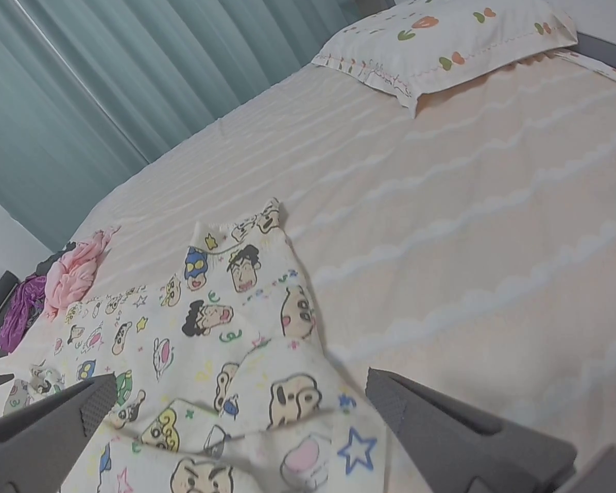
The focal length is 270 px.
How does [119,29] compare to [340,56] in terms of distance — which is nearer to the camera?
[340,56]

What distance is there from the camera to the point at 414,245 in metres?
0.234

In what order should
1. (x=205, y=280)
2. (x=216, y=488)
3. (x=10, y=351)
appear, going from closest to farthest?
(x=216, y=488)
(x=205, y=280)
(x=10, y=351)

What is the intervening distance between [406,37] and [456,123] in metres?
0.198

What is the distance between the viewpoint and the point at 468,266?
200 mm

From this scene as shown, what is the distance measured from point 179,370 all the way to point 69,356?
312mm

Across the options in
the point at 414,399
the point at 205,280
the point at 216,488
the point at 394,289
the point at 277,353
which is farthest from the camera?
the point at 205,280

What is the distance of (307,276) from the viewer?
26.2 cm

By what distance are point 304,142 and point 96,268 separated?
0.596m

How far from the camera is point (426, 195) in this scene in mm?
266

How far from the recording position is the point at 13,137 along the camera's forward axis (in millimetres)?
1082

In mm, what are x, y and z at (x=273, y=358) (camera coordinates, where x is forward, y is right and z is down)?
(188, -23, 82)

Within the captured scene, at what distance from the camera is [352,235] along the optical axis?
0.893ft

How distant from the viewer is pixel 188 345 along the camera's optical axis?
0.801 ft

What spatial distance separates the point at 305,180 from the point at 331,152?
69 mm

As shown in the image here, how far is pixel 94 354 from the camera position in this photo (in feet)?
0.989

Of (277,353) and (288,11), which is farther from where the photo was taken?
(288,11)

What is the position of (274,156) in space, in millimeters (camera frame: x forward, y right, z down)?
(493, -58, -170)

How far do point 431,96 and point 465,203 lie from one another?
25.2cm

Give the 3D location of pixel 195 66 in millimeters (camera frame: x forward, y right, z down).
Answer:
(1204, -564, -1007)

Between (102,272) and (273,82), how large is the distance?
134.1 cm

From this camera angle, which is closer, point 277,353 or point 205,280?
point 277,353

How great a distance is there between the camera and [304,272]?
0.873 feet
